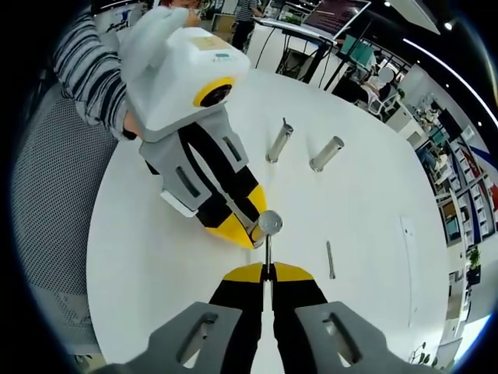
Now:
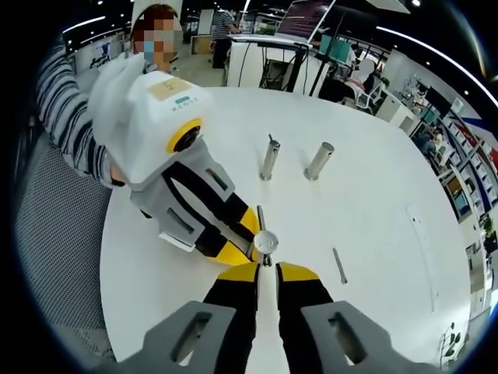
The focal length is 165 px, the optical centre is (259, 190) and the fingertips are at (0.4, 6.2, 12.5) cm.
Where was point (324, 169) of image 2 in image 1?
[329, 162]
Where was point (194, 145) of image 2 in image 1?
[217, 108]
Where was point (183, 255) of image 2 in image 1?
[181, 222]
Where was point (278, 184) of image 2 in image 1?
[284, 168]
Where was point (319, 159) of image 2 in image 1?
[327, 151]
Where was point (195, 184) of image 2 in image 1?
[209, 149]
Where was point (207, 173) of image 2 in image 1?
[223, 141]
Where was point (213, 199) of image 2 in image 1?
[225, 169]
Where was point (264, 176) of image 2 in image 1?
[271, 158]
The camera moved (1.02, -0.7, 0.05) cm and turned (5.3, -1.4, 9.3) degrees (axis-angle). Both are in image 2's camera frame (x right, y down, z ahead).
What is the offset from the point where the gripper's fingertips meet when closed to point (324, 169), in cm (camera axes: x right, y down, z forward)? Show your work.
Same point in image 1: (329, 162)
Lens distortion: small
Corrected for the turn = (329, 162) rotated by (-5.3, 1.4, -9.3) degrees = (329, 166)
Shift in x = 329 - 324 = 5 px, too small to triangulate
Depth: about 27.3 cm
Right of the camera: about 11.4 cm
Down from the camera: about -3.7 cm
From the fingertips = (right, down, depth) - fingertips = (11.4, -3.7, 27.3) - (0.4, 6.2, 12.5) = (11.0, -9.9, 14.8) cm
Between the fingers? no
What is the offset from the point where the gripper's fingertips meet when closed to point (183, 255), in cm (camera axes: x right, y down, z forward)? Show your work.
Same point in image 1: (181, 222)
Lens distortion: too large to triangulate
Depth: about 15.8 cm
Right of the camera: about -8.4 cm
Down from the camera: about 7.2 cm
From the fingertips = (right, down, depth) - fingertips = (-8.4, 7.2, 15.8) - (0.4, 6.2, 12.5) = (-8.8, 1.0, 3.3) cm
Between the fingers? no
